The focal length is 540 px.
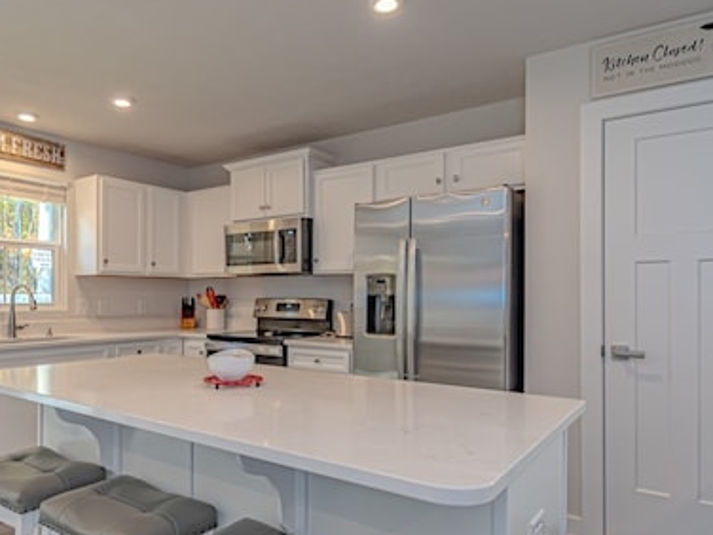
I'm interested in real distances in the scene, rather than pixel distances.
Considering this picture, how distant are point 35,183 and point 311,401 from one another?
347 centimetres

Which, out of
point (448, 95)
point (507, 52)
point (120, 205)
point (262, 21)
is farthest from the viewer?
point (120, 205)

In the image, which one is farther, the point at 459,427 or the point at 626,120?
the point at 626,120

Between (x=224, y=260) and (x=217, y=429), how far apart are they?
350 cm

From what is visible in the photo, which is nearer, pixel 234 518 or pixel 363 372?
pixel 234 518

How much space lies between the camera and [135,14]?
2367 millimetres

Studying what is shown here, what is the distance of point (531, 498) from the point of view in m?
1.42

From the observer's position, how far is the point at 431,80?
3345 millimetres

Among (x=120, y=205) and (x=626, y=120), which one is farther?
(x=120, y=205)

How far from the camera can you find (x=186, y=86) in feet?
10.6

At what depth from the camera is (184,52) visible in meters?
2.78

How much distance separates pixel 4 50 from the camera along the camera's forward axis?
2.61m

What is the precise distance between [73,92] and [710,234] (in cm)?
351

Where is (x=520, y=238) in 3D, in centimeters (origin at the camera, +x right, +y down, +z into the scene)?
(90, -16, 322)

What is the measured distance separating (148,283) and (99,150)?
1268 millimetres

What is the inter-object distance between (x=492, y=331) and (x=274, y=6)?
193cm

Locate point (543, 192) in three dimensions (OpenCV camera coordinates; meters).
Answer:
(0.98, -0.40, 3.10)

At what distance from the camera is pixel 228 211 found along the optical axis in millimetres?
4698

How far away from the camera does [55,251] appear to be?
417cm

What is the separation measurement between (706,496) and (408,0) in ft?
8.47

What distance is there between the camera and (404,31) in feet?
8.86

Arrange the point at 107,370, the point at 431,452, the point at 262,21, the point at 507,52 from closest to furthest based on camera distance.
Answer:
the point at 431,452, the point at 107,370, the point at 262,21, the point at 507,52

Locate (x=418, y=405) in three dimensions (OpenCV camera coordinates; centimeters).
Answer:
(18, 42, 167)
